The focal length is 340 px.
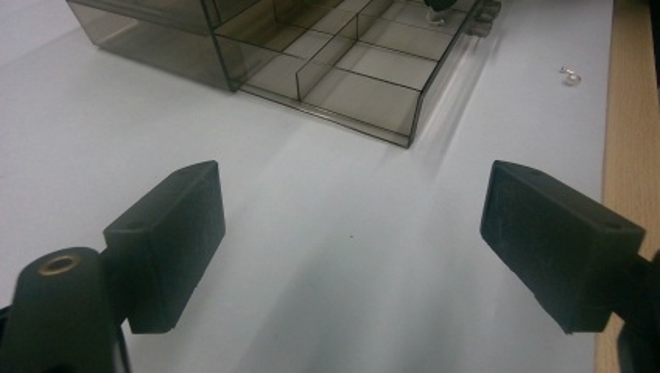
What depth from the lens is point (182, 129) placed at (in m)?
0.18

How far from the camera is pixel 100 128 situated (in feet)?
0.61

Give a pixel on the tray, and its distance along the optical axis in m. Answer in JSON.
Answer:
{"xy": [365, 78], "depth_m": 0.153}

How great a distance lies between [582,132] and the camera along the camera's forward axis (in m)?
0.16

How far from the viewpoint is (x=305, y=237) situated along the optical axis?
133 mm

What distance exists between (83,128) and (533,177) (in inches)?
8.48

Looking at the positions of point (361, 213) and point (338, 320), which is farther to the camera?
point (361, 213)

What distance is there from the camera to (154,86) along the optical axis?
21.0cm

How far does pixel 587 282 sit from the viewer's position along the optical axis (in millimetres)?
63

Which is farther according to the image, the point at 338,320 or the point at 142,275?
the point at 338,320

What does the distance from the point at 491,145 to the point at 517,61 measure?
8.2cm

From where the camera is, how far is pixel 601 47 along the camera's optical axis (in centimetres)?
21.1

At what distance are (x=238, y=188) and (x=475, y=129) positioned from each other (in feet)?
0.39

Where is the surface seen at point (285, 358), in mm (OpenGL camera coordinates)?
(-13, -54, -105)

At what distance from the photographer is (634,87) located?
0.686 feet

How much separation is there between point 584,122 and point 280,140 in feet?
0.50

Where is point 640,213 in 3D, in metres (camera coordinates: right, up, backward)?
(0.144, -0.013, -0.154)

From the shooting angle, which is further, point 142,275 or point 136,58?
point 136,58
